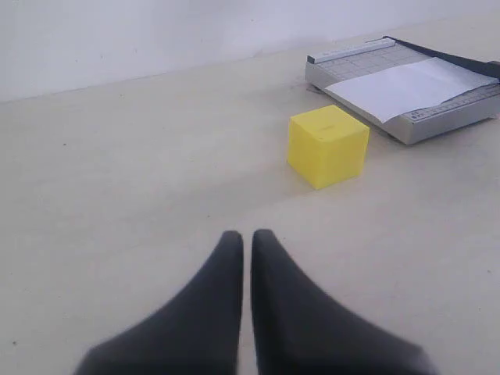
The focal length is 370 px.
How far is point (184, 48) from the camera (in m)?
0.647
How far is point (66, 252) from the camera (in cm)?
33.8
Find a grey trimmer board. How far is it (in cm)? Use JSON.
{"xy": [422, 125], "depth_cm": 44.7}
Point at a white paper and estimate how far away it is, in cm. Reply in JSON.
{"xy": [410, 84], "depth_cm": 51.6}
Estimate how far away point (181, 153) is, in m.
0.460
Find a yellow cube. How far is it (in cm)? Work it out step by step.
Position in the image: (328, 145)
Endpoints: (288, 158), (368, 133)
Apparent size = sqrt((368 - 288)**2 + (158 - 133)**2) = 84 px
Physical size ~ 9.0 cm
Distance = focal length * physical size / apparent size = 370 * 9.0 / 84 = 39.6 cm
